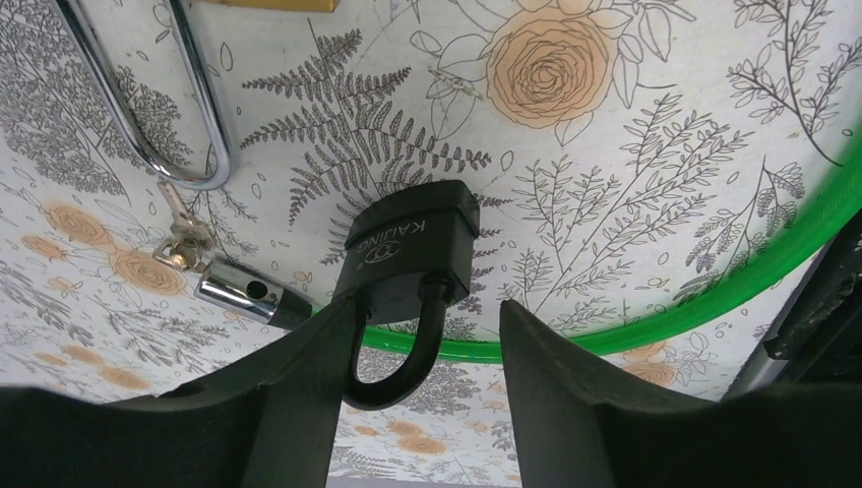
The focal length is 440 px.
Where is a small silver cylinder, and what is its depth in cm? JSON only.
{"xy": [235, 289], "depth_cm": 22.1}
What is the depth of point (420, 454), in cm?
42.8
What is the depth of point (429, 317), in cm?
14.6
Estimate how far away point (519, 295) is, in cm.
22.6
